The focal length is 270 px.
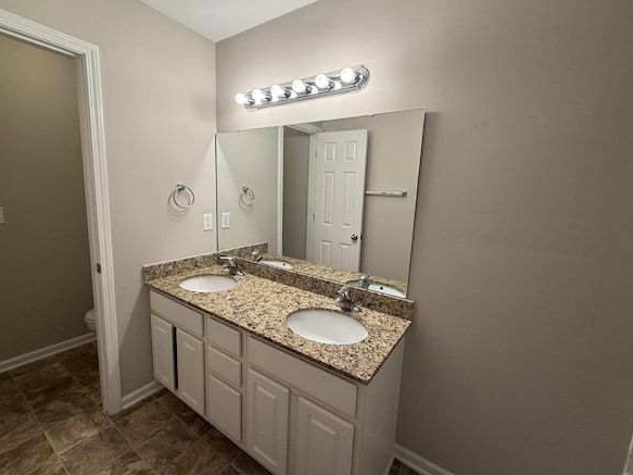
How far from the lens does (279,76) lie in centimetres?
164

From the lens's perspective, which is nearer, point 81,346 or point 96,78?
point 96,78

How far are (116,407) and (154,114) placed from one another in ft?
5.98

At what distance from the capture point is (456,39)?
3.66 feet

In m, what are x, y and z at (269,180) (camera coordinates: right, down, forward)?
(-0.32, -0.39, 1.83)

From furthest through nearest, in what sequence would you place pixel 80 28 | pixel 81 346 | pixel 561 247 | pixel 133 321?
1. pixel 81 346
2. pixel 133 321
3. pixel 80 28
4. pixel 561 247

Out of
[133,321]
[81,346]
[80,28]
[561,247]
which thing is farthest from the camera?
[81,346]

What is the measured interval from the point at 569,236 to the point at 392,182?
707 mm

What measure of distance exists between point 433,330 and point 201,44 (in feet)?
7.50

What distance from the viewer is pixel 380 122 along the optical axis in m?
1.31

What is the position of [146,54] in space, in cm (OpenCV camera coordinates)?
(-101, -108, 157)

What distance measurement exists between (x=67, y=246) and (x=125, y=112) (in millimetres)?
1442

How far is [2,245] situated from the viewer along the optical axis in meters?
1.93

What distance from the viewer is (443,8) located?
1.12m

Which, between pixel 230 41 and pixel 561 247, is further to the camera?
pixel 230 41

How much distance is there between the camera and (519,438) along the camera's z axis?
1.17m

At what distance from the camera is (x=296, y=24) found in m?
1.53

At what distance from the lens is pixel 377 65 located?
1.31 m

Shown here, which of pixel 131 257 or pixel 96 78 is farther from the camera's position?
pixel 131 257

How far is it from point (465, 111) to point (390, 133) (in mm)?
320

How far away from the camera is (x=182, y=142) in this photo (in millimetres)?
1796

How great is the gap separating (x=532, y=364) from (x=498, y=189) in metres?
0.73

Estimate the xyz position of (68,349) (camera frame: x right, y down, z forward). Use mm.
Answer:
(-2108, 949, 2314)
